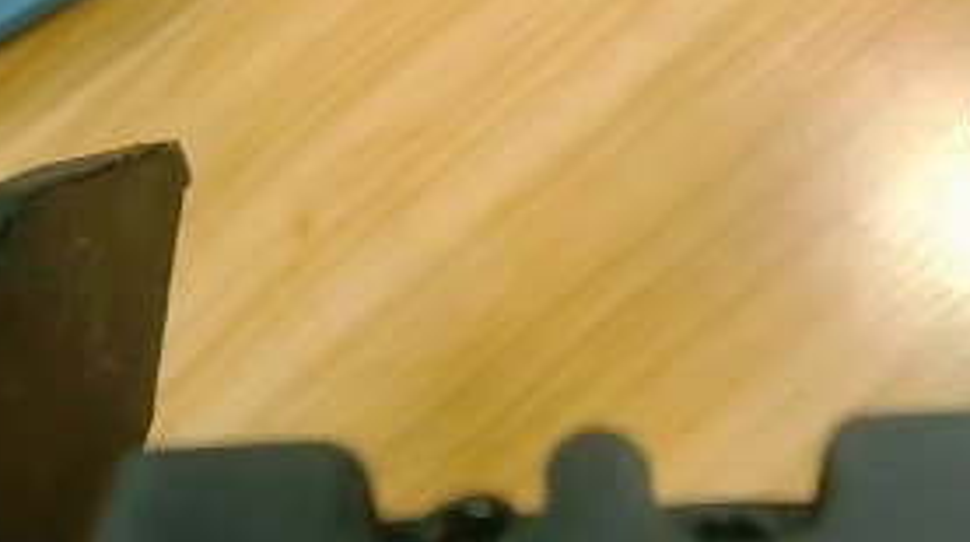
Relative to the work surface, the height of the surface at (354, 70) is 0.000 meters.
